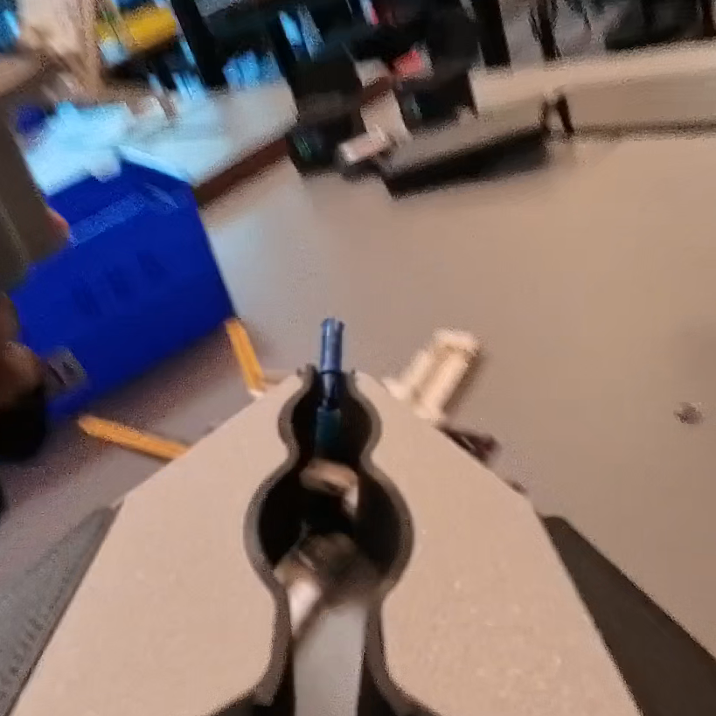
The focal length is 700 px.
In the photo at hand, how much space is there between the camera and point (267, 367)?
435mm

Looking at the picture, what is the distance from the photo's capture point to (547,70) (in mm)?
755

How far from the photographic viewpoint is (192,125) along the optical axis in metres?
1.080

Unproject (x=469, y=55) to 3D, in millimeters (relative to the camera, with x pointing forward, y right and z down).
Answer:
(704, 102, -275)

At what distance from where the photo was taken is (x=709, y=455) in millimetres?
264

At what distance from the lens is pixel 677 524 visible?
0.793ft

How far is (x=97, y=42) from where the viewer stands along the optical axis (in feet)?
3.591

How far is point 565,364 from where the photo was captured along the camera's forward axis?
339 mm

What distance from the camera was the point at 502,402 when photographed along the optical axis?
33.1 centimetres

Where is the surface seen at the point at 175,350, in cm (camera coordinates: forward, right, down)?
(50.1, -13.2, -0.1)

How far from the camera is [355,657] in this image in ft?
0.773

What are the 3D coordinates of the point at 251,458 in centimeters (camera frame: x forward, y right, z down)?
(10.3, -1.6, 1.6)
